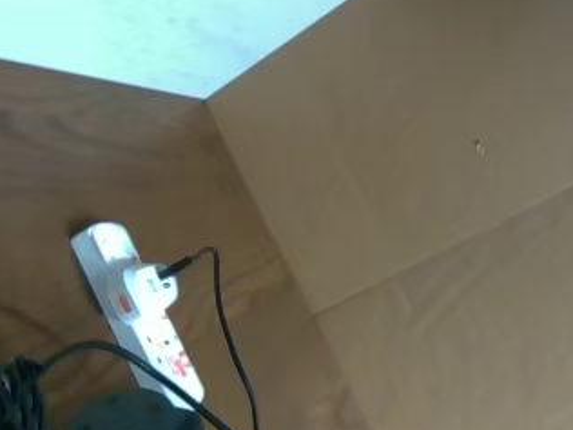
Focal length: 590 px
how much behind the spot at pixel (53, 136) is the spot at pixel (149, 82)
Approx. 20.6 centimeters
How much distance separates the camera from the spot at pixel (517, 60)?
Approx. 79.7 centimeters
From the viewpoint of this shot, is the spot at pixel (495, 87) under 120 centimeters away? Answer yes or no.
Yes
What is the true 3D distance from the spot at pixel (57, 394) to the spot at pixel (176, 115)?
Approx. 49.9 centimeters
Judging by depth only, is the spot at pixel (57, 394) nearer to the viewer than the spot at pixel (176, 115)? Answer yes or no.
Yes
how far away is the spot at pixel (243, 175) from the camera in this shot
Approx. 98.4 centimeters
